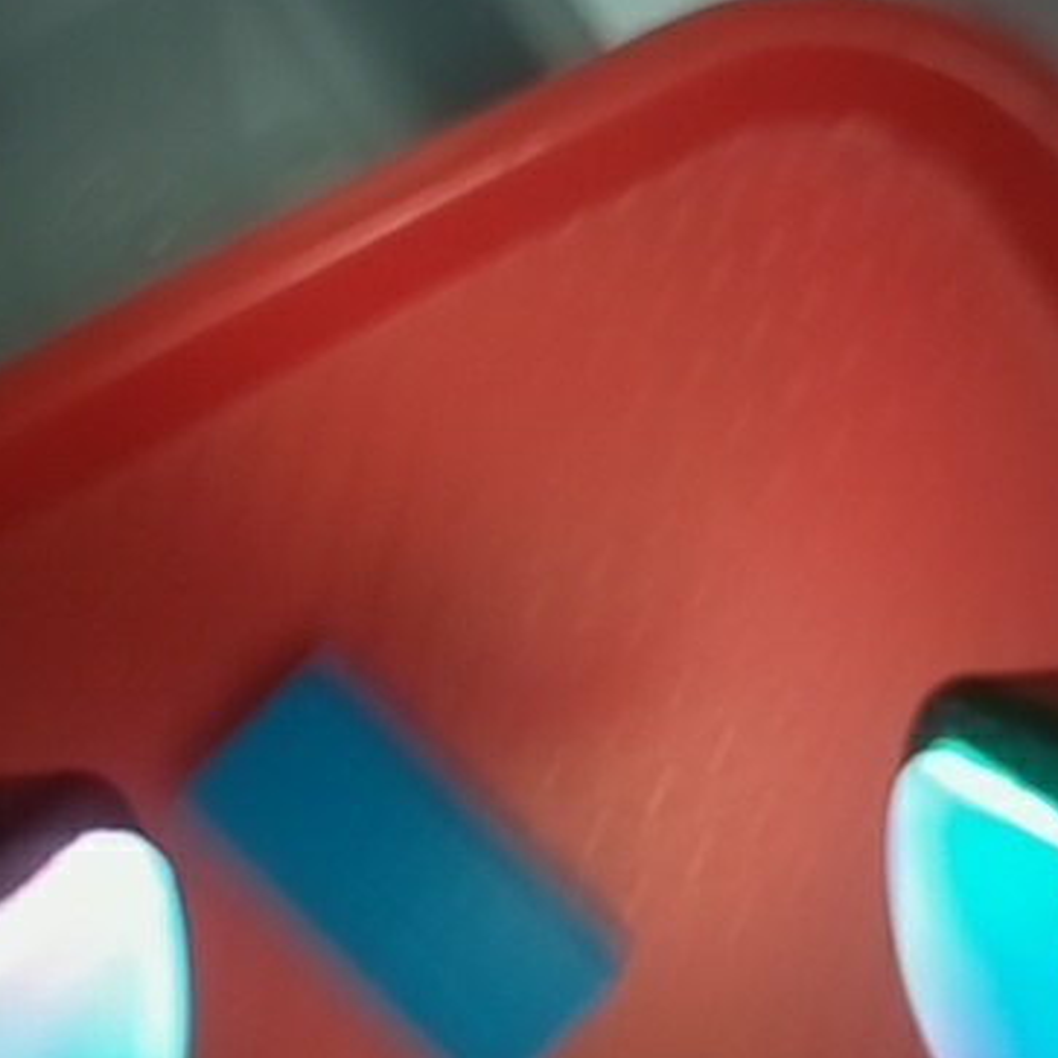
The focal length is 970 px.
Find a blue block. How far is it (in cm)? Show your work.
Pixel: (429, 899)
Edge pixels: (250, 719), (561, 1031)
Span in the image = √((561 - 250)² + (1031 - 719)²) = 441 px
Physical span ≈ 6.4 cm
Depth = focal length · physical span / span in the image = 970 · 6.4 / 441 = 14.1 cm
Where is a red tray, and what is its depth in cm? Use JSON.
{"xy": [773, 377], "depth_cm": 15.4}
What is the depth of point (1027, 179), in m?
0.155
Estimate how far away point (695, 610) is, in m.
0.148
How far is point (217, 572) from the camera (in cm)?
14.1
